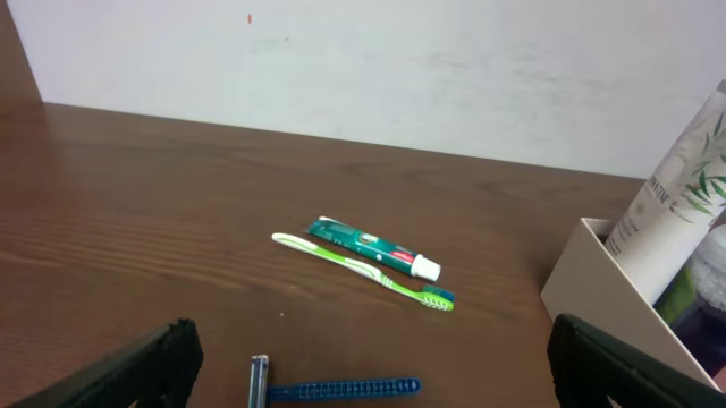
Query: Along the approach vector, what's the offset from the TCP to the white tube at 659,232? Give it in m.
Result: 0.134 meters
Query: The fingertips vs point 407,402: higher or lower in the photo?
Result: higher
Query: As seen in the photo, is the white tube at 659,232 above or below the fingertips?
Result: above
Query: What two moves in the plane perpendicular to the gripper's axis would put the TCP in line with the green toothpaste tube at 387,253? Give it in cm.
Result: right by 2.1 centimeters, then down by 12.4 centimeters
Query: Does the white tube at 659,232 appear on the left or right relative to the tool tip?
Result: right
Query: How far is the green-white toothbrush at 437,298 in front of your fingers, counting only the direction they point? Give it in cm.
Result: 18.4 centimeters
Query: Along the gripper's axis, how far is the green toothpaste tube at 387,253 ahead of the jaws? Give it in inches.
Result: 8.9 inches
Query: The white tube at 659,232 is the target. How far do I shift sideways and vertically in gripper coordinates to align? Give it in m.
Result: right by 0.190 meters, then down by 0.048 meters
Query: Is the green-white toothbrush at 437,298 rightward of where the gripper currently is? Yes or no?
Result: yes
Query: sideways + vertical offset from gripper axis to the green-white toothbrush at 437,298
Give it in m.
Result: right by 0.063 meters, then down by 0.144 meters
